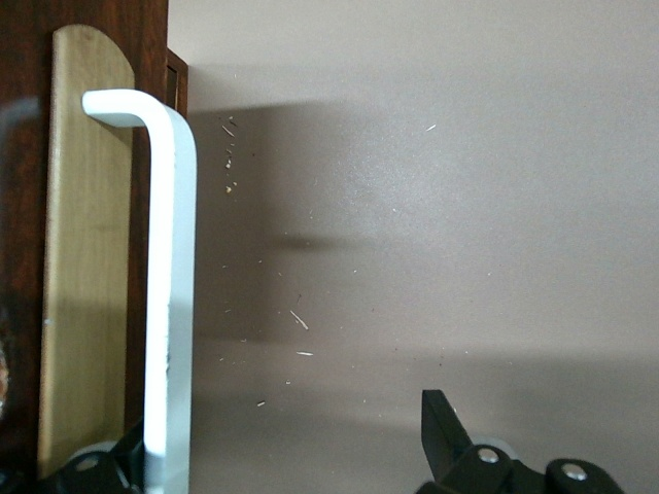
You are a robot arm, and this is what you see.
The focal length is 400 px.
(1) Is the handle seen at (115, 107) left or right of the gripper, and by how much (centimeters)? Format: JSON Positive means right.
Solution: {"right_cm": -5.3}
